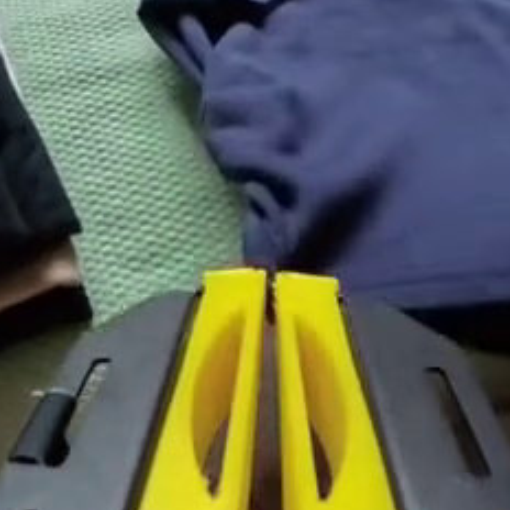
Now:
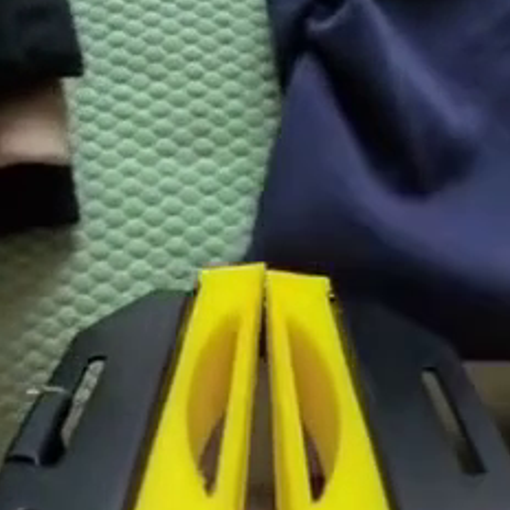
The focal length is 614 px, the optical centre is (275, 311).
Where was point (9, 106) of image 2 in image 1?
[47, 255]
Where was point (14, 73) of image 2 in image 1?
[48, 236]
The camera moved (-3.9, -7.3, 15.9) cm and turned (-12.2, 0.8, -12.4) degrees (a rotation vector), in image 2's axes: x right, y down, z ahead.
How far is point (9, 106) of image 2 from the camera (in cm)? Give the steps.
In image 1: (47, 255)
Lens distortion: too large to triangulate
Estimated depth ≈ 19.4 cm
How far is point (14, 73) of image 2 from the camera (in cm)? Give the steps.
In image 1: (48, 236)
Lens distortion: too large to triangulate
Estimated depth ≈ 18.3 cm
